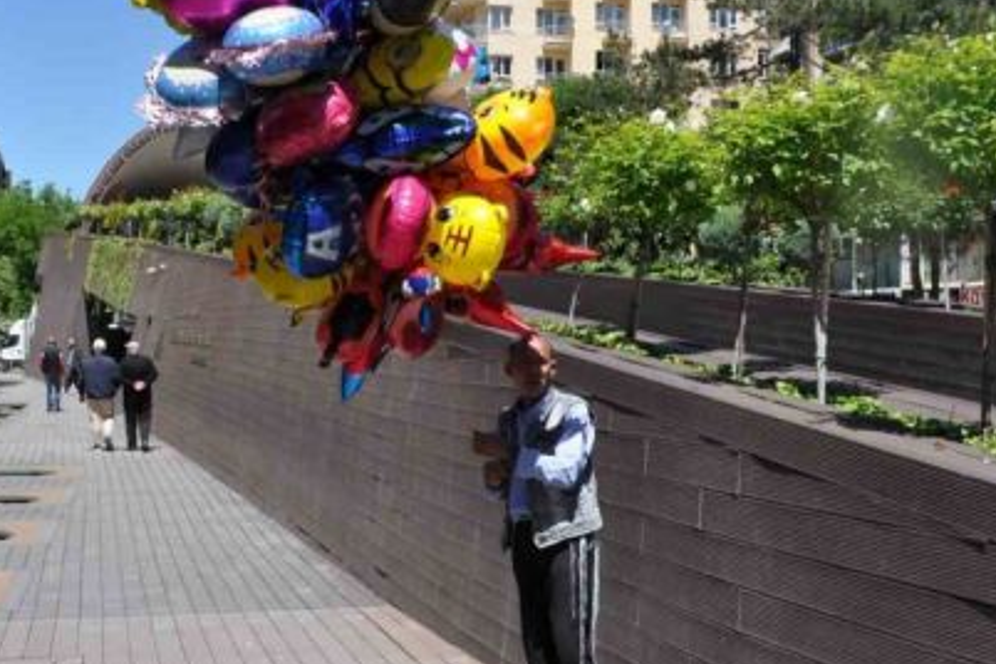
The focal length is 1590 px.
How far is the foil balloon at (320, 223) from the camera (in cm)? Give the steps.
Edges: (320, 171), (320, 277)
Real span ~ 39.0 cm
Span in the image = 277 - 171 = 106 px
Depth = focal length * real span / span in the image = 1590 * 39.0 / 106 = 585.0 cm
